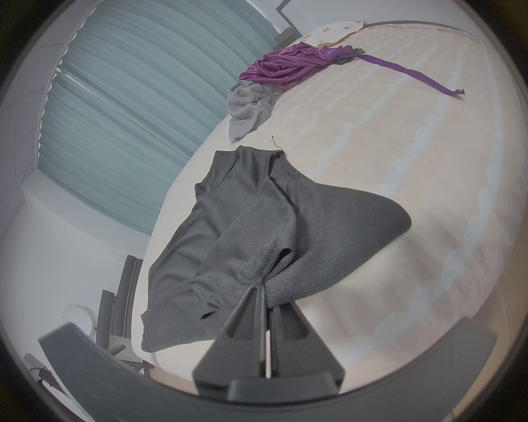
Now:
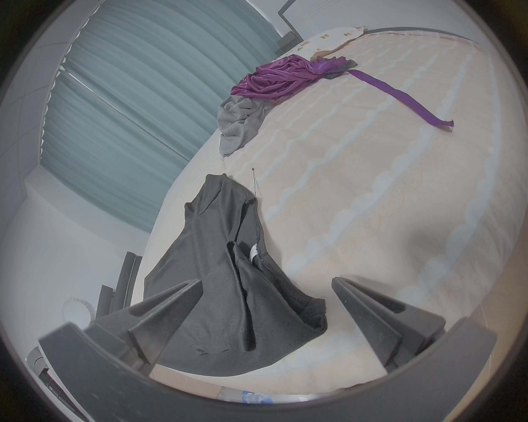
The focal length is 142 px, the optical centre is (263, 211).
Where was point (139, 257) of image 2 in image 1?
[140, 260]
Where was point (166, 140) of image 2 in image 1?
[166, 139]
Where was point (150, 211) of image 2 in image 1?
[151, 212]
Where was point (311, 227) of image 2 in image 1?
[366, 179]
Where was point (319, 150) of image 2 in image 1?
[351, 116]
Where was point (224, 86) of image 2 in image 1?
[224, 84]
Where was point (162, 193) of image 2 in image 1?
[162, 194]
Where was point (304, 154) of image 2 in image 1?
[335, 121]
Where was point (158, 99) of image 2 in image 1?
[157, 97]
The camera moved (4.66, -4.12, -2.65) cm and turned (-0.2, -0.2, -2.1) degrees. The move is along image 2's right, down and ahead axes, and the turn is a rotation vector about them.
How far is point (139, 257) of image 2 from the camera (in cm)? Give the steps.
In image 1: (140, 260)
Lens distortion: too large to triangulate
Depth by eye ≈ 173.8 cm
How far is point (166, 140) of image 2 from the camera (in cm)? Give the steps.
In image 1: (166, 139)
Lens distortion: too large to triangulate
Depth by eye ≈ 128.2 cm
